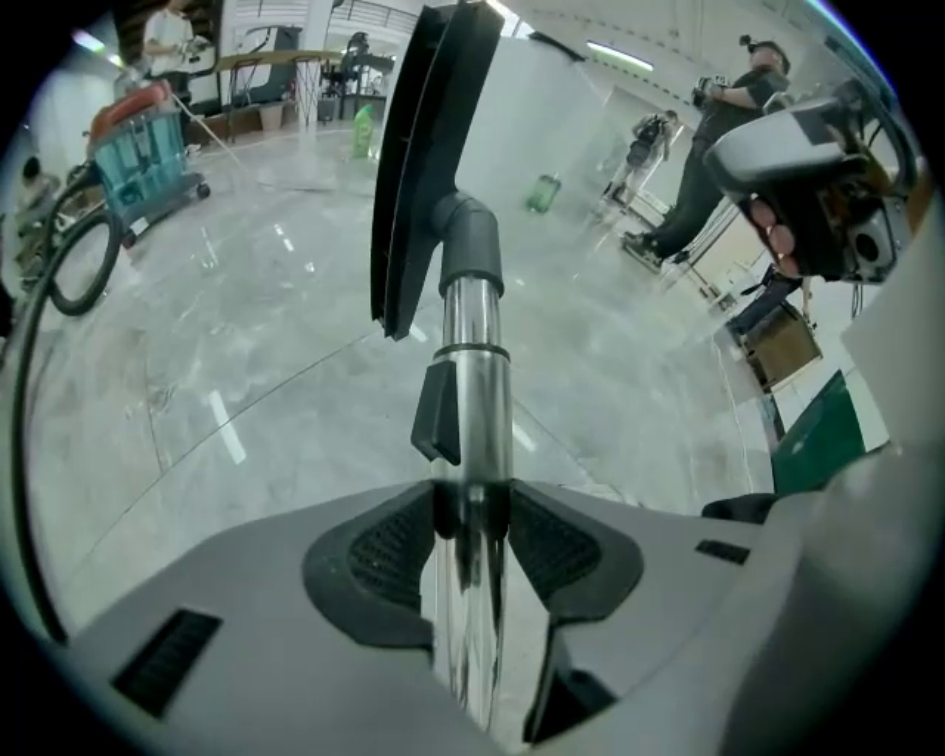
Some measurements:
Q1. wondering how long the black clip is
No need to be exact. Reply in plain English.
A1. Around 4 centimetres, longest side.

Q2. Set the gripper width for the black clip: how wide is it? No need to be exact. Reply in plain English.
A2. It measures about 2 centimetres.

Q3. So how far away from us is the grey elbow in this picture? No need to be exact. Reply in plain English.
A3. The grey elbow sits about 11 centimetres away.

